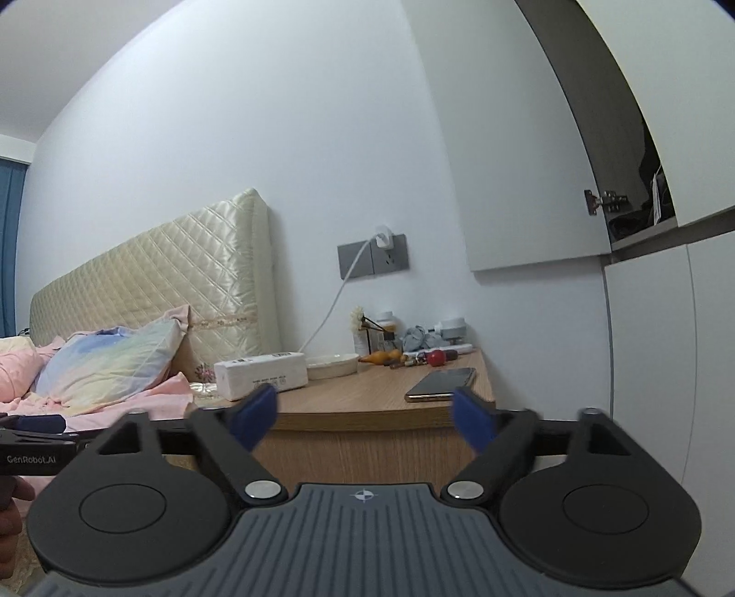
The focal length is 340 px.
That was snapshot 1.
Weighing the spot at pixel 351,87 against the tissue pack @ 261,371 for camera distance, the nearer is the tissue pack @ 261,371.
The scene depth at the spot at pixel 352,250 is 0.857 metres.
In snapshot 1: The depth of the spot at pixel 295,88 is 0.902 metres.
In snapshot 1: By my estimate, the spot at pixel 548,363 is 0.721 metres from the camera.
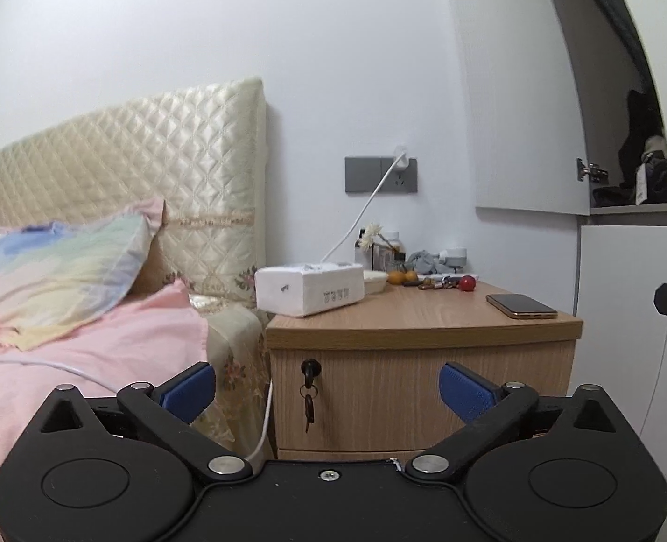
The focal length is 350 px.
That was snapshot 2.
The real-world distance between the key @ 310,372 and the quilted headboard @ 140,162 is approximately 0.634 metres.
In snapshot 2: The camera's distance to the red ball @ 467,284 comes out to 0.614 metres.
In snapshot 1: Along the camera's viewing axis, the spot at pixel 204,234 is 0.854 metres out.
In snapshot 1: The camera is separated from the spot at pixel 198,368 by 0.832 metres.
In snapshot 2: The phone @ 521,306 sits 0.431 metres from the camera.
